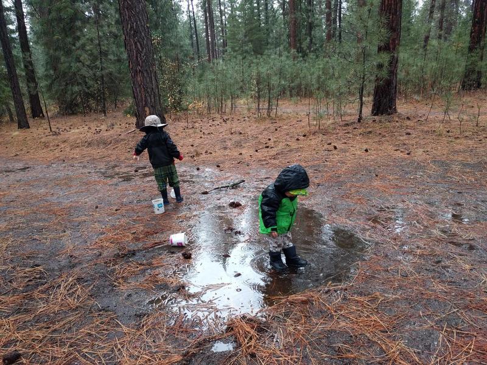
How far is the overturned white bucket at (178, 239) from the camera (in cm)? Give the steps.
Edge pixels: (169, 239), (187, 239)
Physical span ≈ 20.5 cm
Apparent span = 187 - 169 = 18 px
Focal length ≈ 300 px
Depth = focal length × physical span / apparent span = 300 × 20.5 / 18 = 341.7 cm
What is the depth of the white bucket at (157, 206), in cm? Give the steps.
Edge pixels: (156, 198), (160, 214)
Physical span ≈ 22.5 cm
Apparent span = √((160 - 156)² + (214 - 198)²) = 16 px
Depth = focal length × physical span / apparent span = 300 × 22.5 / 16 = 421.9 cm
